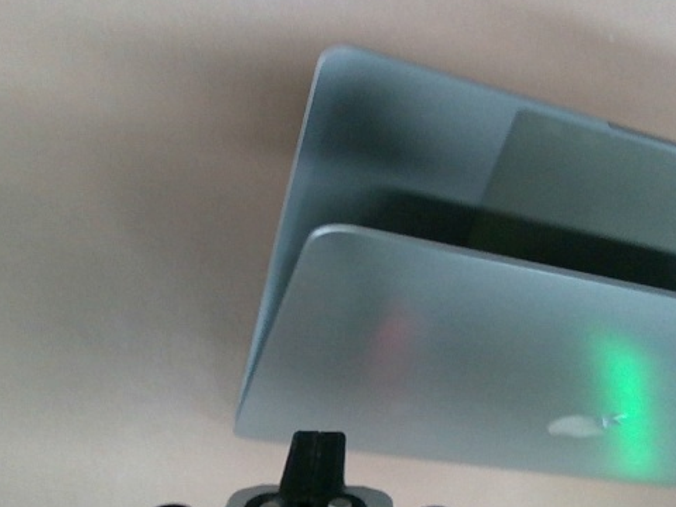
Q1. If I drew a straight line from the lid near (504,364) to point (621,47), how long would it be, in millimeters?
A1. approx. 145 mm

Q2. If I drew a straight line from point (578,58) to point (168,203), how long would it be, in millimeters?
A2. approx. 183 mm

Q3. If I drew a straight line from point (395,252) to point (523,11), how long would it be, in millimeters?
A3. approx. 108 mm

